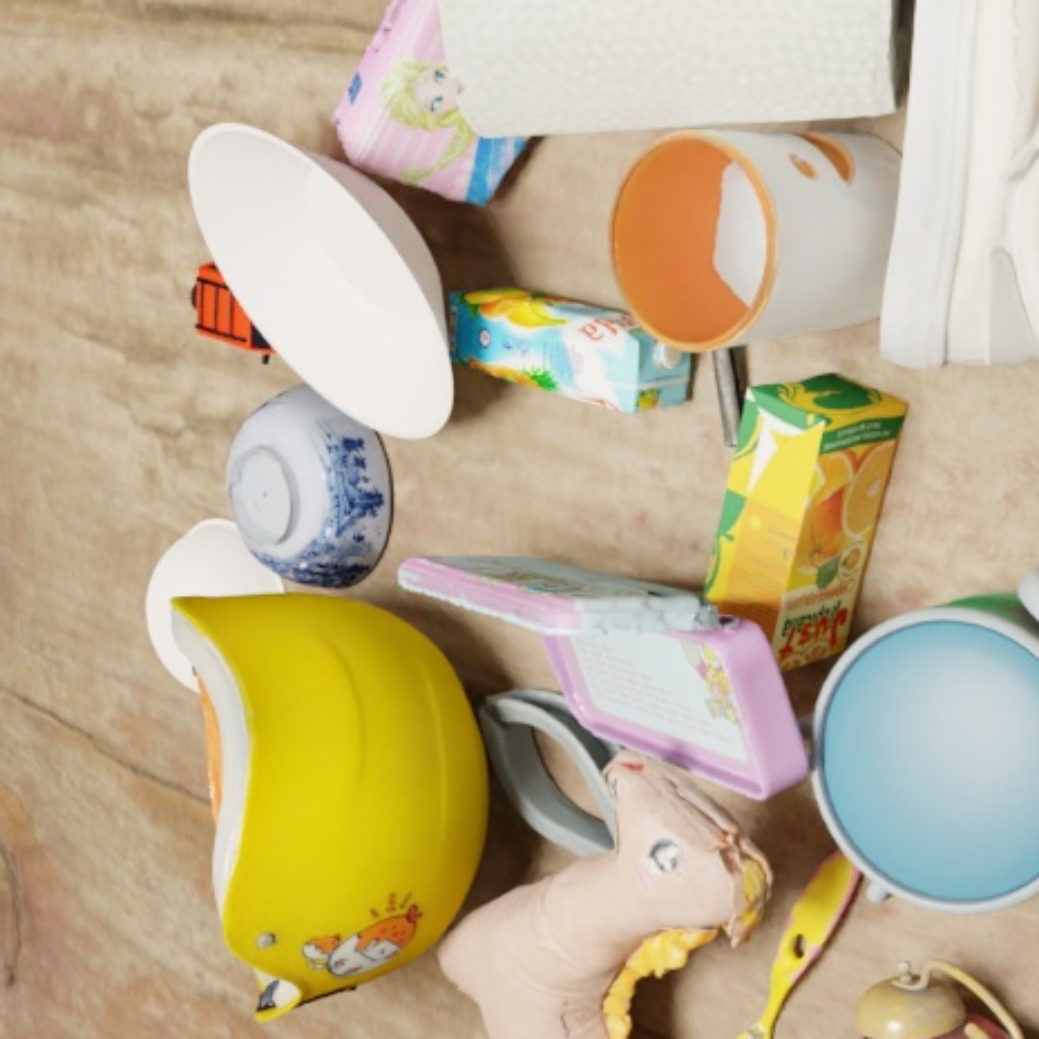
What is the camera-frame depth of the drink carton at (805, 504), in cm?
86.3
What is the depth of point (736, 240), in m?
0.771
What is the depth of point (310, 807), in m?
0.969
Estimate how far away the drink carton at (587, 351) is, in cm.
94.1
